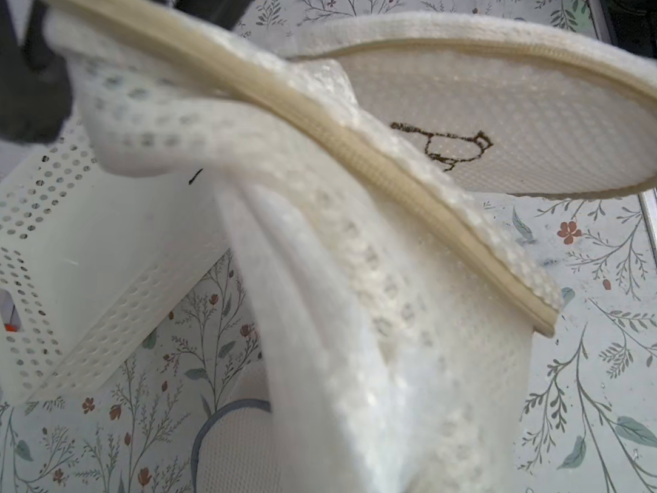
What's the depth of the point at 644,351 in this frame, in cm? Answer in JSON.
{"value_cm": 29.7}
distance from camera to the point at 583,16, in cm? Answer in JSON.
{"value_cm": 39.1}
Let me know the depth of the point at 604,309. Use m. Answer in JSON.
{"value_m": 0.315}
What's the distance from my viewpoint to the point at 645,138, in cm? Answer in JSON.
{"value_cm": 12.2}
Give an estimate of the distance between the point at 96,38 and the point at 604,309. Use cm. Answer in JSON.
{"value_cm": 36.7}
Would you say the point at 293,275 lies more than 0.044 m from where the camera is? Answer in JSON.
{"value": true}
